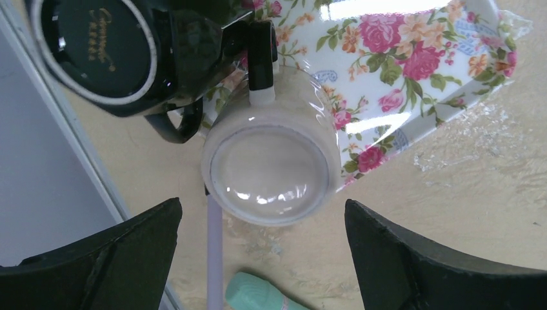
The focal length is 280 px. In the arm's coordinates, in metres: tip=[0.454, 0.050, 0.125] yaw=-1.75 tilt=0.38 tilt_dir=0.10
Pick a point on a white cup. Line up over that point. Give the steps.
White cup: at (271, 168)
Going straight down, the gripper lands at: (266, 187)
Offset right in the image ~ 0.003 m
Offset up in the image ~ 0.013 m
Image right, in the arm's axes = (cos(yaw), sin(yaw)) = (cos(-1.75), sin(-1.75)) = (-0.178, -0.984)
Image up, in the arm's axes = (-sin(yaw), cos(yaw)) = (0.984, -0.178)
Move = offset right * image right + offset up * image up = 0.003 * (-0.178, -0.984) + 0.013 * (0.984, -0.178) = (0.012, -0.005) m
Goal = tip + move = (0.454, 0.050) + (0.012, -0.005) = (0.466, 0.045) m
Length of the move = sqrt(0.012**2 + (-0.005)**2) = 0.013 m
Lined up before the move (within 0.02 m)? 0.013 < 0.02, so yes
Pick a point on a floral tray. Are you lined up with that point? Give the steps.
Floral tray: at (413, 58)
Going straight down, the gripper lands at: (266, 187)
Offset right in the image ~ 0.096 m
Offset up in the image ~ 0.062 m
Image right, in the arm's axes = (cos(yaw), sin(yaw)) = (cos(-1.75), sin(-1.75)) = (-0.178, -0.984)
Image up, in the arm's axes = (-sin(yaw), cos(yaw)) = (0.984, -0.178)
Move = offset right * image right + offset up * image up = 0.096 * (-0.178, -0.984) + 0.062 * (0.984, -0.178) = (0.044, -0.106) m
Goal = tip + move = (0.454, 0.050) + (0.044, -0.106) = (0.498, -0.056) m
Length of the move = sqrt(0.044**2 + (-0.106)**2) = 0.115 m
Lined up (within 0.02 m)? 0.115 >= 0.02, so no
